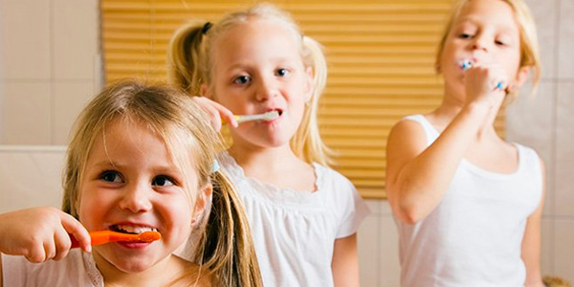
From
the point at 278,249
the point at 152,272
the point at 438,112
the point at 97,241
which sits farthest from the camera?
the point at 438,112

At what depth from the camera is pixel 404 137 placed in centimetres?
137

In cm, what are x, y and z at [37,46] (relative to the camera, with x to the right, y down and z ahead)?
(-77, -30, 248)

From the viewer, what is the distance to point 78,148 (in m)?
0.96

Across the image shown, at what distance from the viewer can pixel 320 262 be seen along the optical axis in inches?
48.3

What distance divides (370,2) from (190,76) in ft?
3.49

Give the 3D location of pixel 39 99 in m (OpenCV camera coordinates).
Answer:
(-0.77, -0.14, 2.49)

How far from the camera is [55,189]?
1369 mm

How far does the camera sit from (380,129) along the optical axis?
238 centimetres

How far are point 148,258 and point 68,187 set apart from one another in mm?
174

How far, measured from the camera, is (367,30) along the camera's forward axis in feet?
7.69

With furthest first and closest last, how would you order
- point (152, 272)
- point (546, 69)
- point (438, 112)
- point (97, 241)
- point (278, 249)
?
1. point (546, 69)
2. point (438, 112)
3. point (278, 249)
4. point (152, 272)
5. point (97, 241)

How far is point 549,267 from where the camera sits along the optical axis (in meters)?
2.35

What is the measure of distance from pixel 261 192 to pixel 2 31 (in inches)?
61.9

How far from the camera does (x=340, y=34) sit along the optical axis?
2.35m

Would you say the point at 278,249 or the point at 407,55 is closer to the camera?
the point at 278,249

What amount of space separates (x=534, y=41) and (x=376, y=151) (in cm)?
100

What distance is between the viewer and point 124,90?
0.98m

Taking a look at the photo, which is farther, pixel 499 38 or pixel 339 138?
pixel 339 138

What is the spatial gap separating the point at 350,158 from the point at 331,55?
1.02 feet

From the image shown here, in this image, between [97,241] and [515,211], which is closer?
[97,241]

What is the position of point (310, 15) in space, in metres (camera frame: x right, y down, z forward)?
(0.07, -0.38, 2.35)

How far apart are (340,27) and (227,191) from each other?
1.36 metres
